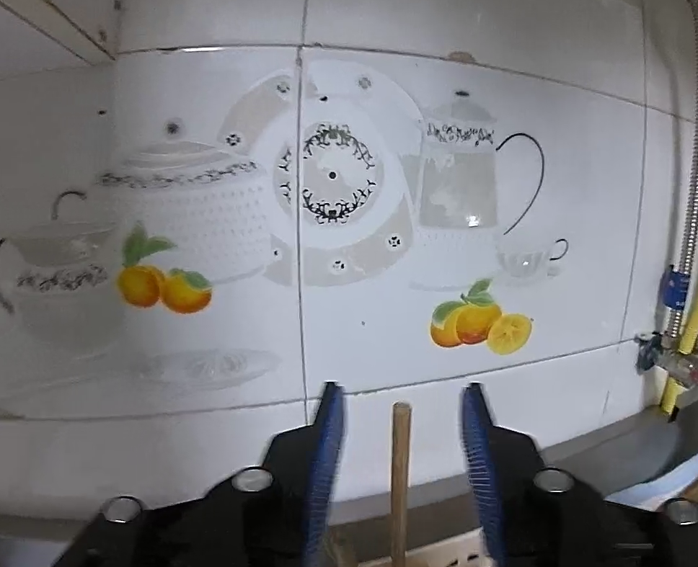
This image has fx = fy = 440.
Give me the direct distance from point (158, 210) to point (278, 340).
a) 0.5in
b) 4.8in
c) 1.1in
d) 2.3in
b)

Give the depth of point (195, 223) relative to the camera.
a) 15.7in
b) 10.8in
b)

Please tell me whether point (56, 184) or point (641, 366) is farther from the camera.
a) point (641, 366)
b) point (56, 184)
a)

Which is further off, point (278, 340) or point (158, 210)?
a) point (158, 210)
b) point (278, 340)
b)

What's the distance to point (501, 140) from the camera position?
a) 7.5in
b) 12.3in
b)

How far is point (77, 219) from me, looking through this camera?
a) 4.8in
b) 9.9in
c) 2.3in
b)

